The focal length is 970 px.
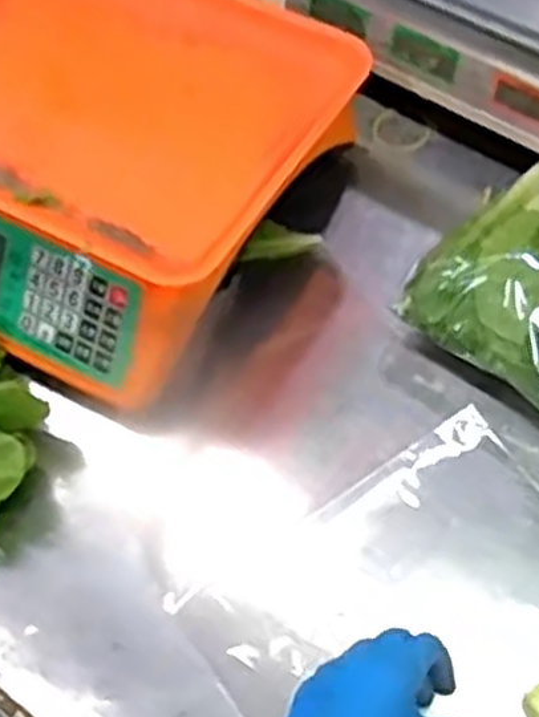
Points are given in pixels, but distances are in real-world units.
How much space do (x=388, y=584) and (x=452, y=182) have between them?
1.209 feet

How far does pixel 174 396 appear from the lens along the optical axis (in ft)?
2.31

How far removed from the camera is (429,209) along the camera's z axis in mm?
829

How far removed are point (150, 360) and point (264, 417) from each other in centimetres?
8.9

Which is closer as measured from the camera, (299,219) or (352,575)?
(352,575)

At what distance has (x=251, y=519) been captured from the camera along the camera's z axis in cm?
63.5

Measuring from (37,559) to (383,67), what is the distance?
1.476ft

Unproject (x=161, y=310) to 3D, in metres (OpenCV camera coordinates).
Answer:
(-0.070, -0.031, 0.660)

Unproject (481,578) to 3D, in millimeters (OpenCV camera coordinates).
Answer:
(134, 140, 596)

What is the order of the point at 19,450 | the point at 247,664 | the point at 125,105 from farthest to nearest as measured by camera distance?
the point at 125,105
the point at 19,450
the point at 247,664

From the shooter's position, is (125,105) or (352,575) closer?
(352,575)

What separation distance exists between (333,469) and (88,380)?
0.18 metres

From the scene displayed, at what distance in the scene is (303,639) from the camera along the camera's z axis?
596mm

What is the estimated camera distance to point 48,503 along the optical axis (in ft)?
2.22

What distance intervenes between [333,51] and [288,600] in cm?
38.1

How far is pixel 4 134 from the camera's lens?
71.7 centimetres

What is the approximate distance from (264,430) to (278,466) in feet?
0.11

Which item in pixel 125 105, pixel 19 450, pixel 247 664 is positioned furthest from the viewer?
pixel 125 105

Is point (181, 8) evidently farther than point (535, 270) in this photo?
Yes

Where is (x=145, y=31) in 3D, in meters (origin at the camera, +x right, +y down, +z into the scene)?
(-0.087, -0.234, 0.744)

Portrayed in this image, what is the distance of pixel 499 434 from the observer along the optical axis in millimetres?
647

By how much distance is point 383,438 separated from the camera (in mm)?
659

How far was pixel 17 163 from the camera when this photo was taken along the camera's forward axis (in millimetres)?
709
